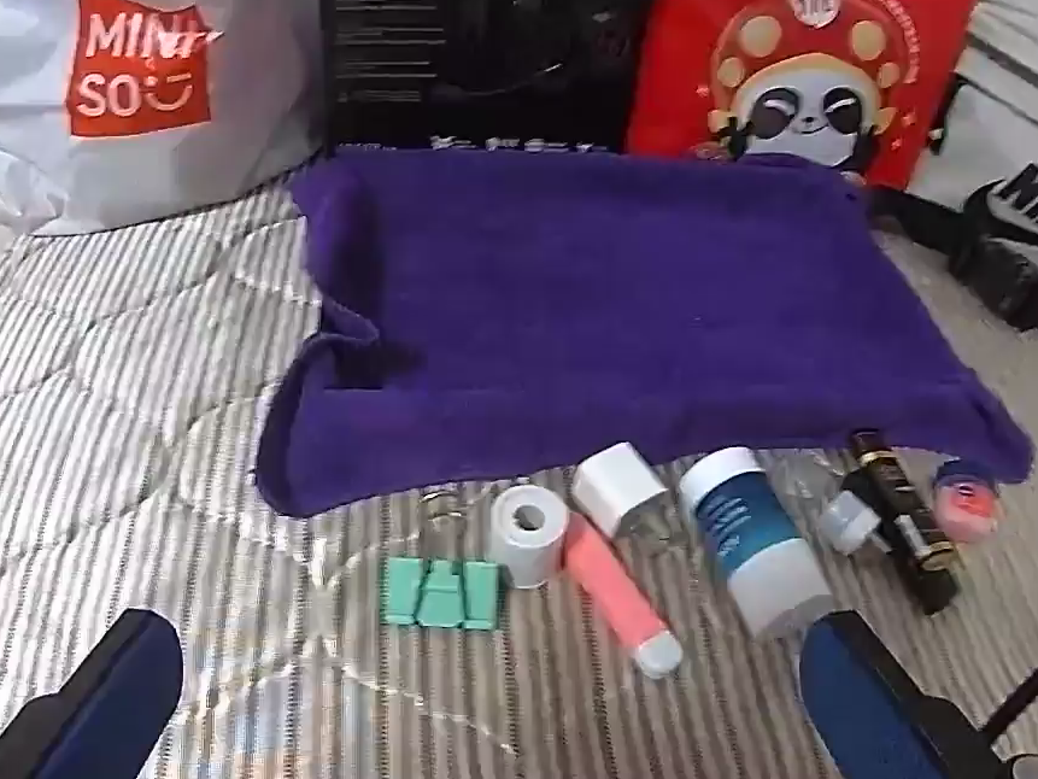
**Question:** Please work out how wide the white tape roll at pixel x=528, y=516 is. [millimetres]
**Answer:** 27 millimeters

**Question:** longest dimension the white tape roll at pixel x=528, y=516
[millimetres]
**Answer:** 40 millimeters

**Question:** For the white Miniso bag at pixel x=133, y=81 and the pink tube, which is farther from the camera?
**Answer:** The white Miniso bag

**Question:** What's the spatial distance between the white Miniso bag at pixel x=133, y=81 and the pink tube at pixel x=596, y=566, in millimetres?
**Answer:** 341 millimeters

